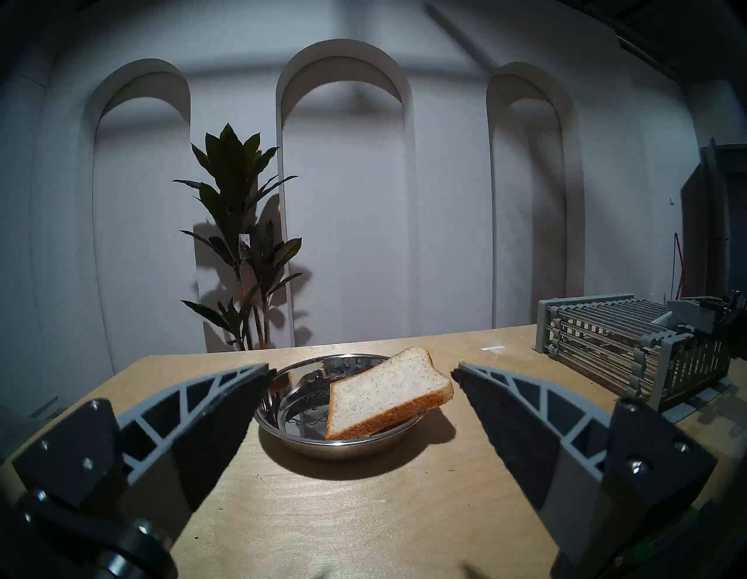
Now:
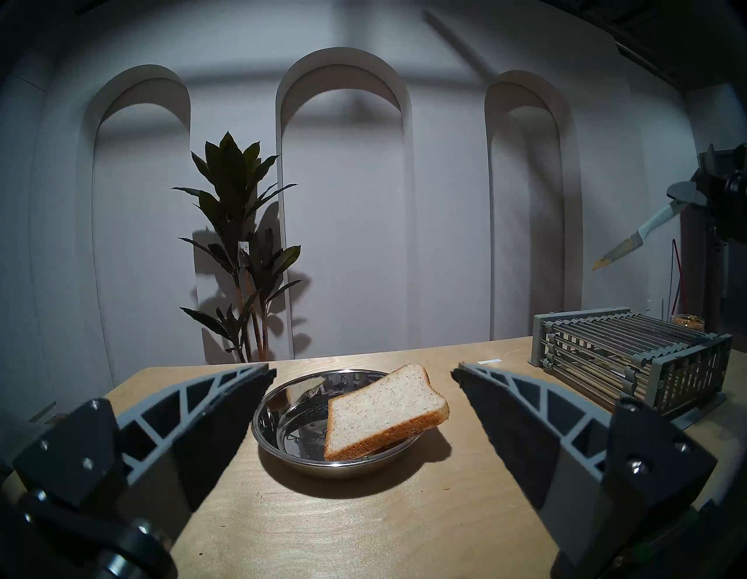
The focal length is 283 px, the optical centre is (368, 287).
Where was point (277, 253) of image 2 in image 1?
[278, 245]
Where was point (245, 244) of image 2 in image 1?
[246, 237]
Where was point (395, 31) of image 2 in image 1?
[396, 23]
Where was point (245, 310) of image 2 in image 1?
[246, 302]
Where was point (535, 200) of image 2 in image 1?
[537, 192]
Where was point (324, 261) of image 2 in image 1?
[325, 254]
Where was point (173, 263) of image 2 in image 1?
[174, 256]
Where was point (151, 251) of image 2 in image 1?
[151, 245]
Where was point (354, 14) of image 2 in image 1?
[354, 6]
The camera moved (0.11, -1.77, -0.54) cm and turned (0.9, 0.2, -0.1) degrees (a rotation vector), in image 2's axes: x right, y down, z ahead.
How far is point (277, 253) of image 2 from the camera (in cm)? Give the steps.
In image 1: (278, 245)
Lens distortion: small
With the camera's turn undone = (278, 245) rotated by (-0.9, -0.2, 0.1) degrees = (277, 249)
Parallax in y = 249 - 253 = -4 px, too small to triangulate
Depth ≈ 154.6 cm
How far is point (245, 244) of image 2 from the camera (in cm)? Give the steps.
In image 1: (246, 237)
Lens distortion: small
With the camera's turn undone = (246, 237) rotated by (-0.9, -0.2, 0.1) degrees = (245, 241)
Parallax in y = 241 - 244 = -3 px, too small to triangulate
Depth ≈ 141.4 cm
